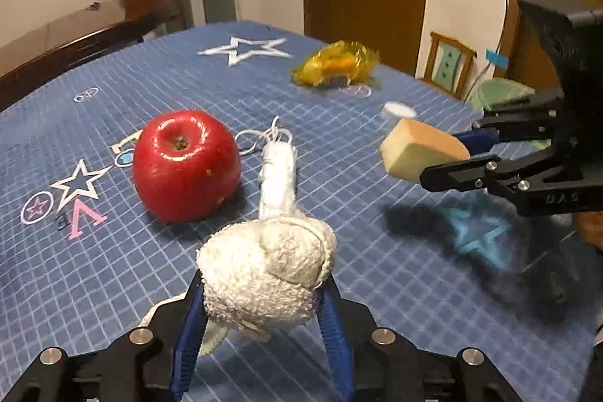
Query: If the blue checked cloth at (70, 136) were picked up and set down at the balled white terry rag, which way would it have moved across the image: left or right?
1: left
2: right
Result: 2
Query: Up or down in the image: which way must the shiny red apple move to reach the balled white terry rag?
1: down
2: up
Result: 1
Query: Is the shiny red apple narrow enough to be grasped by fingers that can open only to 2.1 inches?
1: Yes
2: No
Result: 2
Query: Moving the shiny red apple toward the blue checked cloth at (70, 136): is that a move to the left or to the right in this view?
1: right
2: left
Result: 2
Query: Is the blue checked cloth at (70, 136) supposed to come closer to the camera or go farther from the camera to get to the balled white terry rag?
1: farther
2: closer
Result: 2
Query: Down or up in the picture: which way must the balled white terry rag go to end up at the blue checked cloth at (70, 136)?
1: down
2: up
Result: 2
